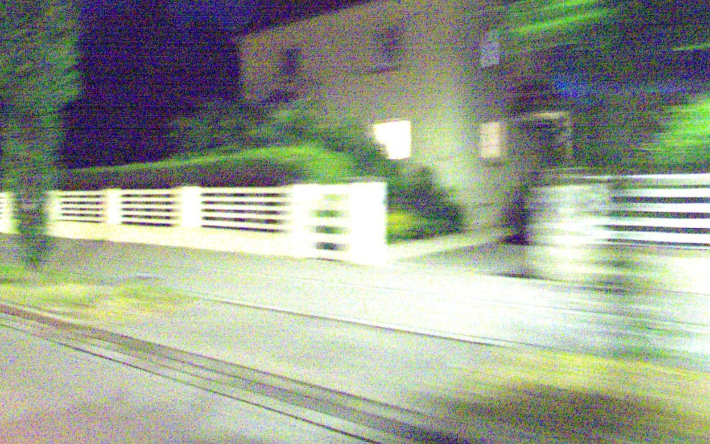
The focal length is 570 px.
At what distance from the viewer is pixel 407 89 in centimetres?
1748

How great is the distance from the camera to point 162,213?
44.9 ft

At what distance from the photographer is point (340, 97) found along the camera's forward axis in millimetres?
18841

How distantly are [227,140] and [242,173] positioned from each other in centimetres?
413

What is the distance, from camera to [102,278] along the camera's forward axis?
365 inches

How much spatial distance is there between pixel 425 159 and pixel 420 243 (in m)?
4.31

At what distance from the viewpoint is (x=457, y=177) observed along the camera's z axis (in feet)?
55.2

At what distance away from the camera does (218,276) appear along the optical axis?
9.00 metres

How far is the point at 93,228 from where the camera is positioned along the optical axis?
1471cm

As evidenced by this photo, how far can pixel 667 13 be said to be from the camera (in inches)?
137

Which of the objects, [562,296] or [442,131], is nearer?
[562,296]

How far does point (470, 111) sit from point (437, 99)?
1084 mm

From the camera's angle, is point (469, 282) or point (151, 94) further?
point (151, 94)

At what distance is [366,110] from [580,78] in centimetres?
1440

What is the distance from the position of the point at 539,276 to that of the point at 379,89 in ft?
34.4

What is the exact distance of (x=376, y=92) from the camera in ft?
59.3

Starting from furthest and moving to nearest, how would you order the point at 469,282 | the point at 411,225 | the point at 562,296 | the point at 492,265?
the point at 411,225 → the point at 492,265 → the point at 469,282 → the point at 562,296

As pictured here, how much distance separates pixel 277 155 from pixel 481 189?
28.2 feet

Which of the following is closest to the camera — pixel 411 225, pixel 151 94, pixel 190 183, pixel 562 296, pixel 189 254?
pixel 562 296

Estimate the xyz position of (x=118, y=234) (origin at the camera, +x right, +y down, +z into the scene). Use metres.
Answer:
(-6.10, 0.32, 14.03)

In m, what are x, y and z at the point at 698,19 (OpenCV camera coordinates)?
(1.91, -1.11, 3.42)

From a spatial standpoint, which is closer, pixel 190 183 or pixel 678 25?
pixel 678 25

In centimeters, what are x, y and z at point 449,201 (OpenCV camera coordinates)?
(262, -59, 1666)
